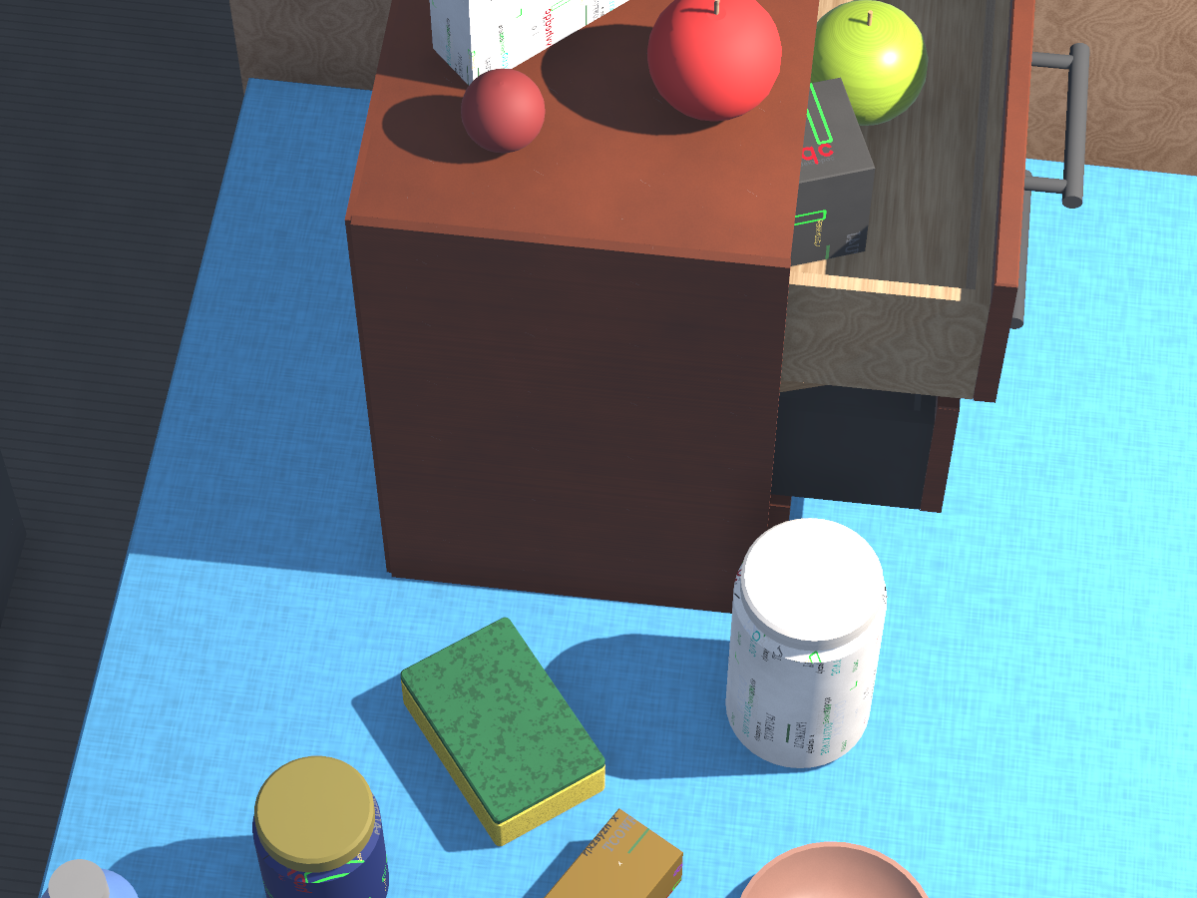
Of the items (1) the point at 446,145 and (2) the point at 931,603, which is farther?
(2) the point at 931,603

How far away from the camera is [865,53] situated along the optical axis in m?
1.635

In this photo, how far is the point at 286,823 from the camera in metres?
1.601

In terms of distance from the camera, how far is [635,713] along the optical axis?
1.750 metres

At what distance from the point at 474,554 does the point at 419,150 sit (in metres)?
0.317

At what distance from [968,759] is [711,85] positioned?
0.459 metres

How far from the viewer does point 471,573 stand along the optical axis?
178.5 cm

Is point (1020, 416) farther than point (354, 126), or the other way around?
point (354, 126)

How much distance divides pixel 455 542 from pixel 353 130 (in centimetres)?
36.2

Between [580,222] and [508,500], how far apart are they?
0.251m

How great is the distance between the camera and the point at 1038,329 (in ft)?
6.230

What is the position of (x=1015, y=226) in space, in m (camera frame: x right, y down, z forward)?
(0.212, -0.113, 1.517)

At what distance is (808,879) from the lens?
5.517ft

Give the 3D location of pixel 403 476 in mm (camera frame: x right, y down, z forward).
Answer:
(-111, 16, 1703)

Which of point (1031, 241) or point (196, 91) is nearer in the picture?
point (1031, 241)

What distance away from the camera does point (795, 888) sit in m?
1.680

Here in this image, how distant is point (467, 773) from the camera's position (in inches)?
66.48

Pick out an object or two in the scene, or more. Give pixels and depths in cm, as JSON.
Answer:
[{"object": "sponge", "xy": [503, 730], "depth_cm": 170.3}, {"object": "jar", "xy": [319, 832], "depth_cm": 159.8}]
